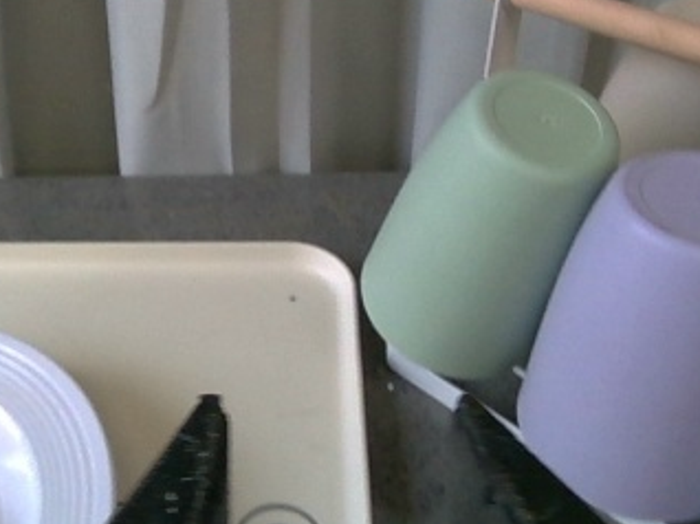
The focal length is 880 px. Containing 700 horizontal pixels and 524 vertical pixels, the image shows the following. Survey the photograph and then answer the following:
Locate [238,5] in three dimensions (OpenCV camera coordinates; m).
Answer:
(-0.060, -0.139, 0.465)

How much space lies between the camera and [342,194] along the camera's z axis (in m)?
0.535

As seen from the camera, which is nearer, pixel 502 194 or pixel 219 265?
pixel 502 194

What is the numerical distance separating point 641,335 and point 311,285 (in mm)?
231

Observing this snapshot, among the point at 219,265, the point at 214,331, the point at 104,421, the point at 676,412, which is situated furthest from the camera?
the point at 219,265

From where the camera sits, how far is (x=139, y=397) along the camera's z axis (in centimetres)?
40.0

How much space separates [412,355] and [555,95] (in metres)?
0.113

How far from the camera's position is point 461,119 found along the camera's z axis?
292 mm

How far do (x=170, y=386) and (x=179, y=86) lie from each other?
18.5 centimetres

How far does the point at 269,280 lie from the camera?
18.38 inches

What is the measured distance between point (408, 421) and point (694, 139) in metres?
0.165

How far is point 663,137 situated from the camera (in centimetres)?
35.3

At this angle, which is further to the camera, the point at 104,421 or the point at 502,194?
the point at 104,421

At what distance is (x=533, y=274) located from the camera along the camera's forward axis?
29.8 centimetres

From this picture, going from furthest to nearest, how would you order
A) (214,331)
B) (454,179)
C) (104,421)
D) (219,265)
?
1. (219,265)
2. (214,331)
3. (104,421)
4. (454,179)

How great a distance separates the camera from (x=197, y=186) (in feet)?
1.760

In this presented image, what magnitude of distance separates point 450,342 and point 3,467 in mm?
185

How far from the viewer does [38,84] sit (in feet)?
1.664

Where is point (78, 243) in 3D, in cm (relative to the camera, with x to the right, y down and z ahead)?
(-15.5, -1.1, 48.9)

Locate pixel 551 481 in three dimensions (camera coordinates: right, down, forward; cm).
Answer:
(1.9, 2.1, 8.7)

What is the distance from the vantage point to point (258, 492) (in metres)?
0.361

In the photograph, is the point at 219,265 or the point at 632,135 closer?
the point at 632,135

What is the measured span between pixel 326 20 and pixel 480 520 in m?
0.428
